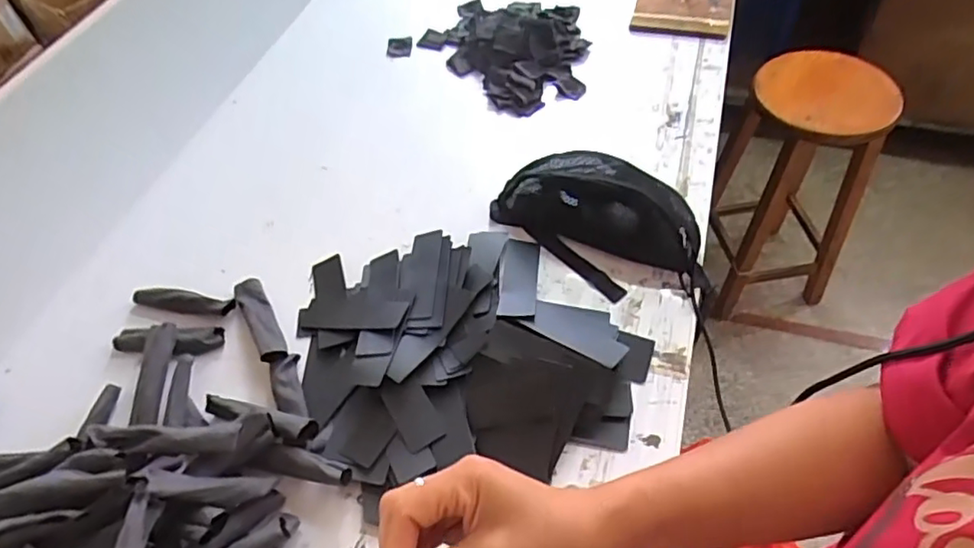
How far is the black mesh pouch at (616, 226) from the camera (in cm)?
84.5
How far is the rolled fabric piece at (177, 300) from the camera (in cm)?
84.0
